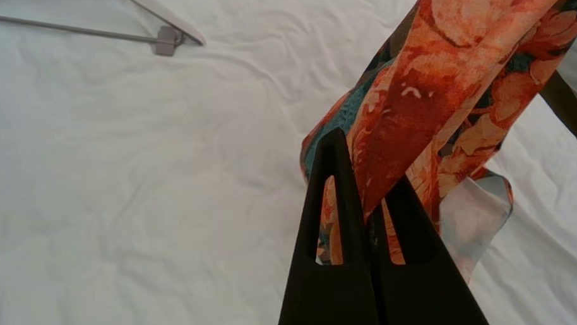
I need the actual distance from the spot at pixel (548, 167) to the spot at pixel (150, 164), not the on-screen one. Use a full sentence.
Between the spot at pixel (548, 167) and the spot at pixel (150, 164), the distance is 60.9 cm.
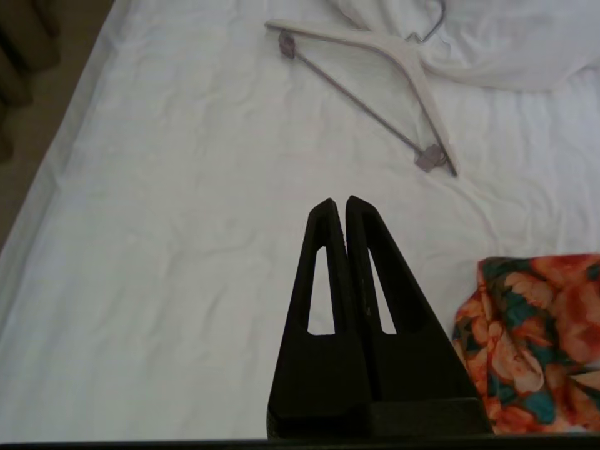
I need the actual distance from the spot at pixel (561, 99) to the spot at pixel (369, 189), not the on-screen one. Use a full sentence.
Between the spot at pixel (561, 99) and the spot at pixel (369, 189), the distance is 46.5 cm.
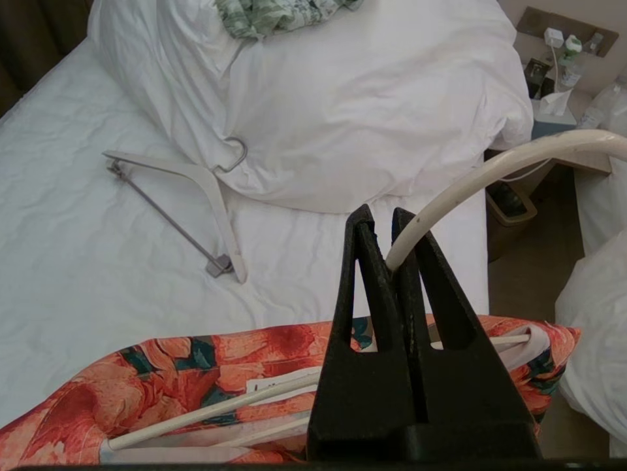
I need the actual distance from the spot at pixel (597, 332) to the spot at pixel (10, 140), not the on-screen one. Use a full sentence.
Between the spot at pixel (597, 332) and the spot at pixel (10, 140), the distance is 145.9 cm.
